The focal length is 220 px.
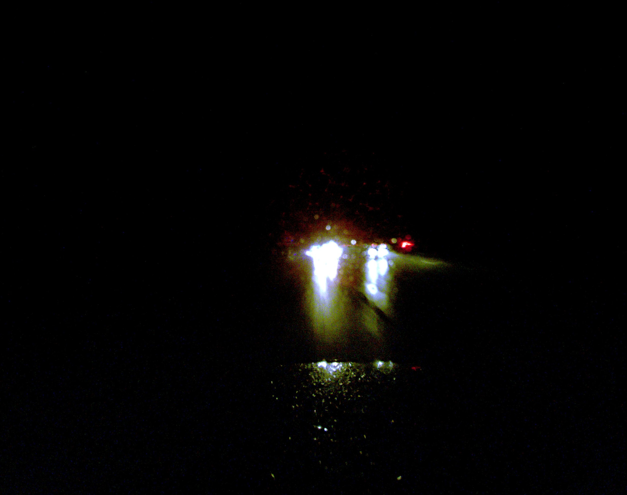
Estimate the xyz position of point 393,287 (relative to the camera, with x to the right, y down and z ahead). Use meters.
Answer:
(3.07, 1.44, 8.54)

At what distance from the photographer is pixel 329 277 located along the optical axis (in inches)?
451

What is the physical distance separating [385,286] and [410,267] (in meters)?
8.17

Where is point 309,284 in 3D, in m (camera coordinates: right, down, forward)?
(-0.25, 1.50, 9.61)

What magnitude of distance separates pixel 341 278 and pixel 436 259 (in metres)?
11.6

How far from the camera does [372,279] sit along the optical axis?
34.1 feet

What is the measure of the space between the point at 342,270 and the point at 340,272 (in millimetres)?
1204

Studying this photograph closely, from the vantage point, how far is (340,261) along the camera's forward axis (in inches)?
892

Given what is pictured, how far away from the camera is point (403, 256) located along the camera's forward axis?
24.8 m

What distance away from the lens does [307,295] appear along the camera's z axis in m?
7.50

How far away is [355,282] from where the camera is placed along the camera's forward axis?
32.0 ft

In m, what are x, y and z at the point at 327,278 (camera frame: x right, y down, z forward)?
(0.66, 1.45, 11.10)

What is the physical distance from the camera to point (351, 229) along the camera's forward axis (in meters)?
2.80

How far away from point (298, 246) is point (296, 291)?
5803 cm

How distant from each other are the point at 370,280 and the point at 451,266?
28.1 ft

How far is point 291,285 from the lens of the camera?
31.0 ft

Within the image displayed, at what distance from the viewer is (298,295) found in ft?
24.4
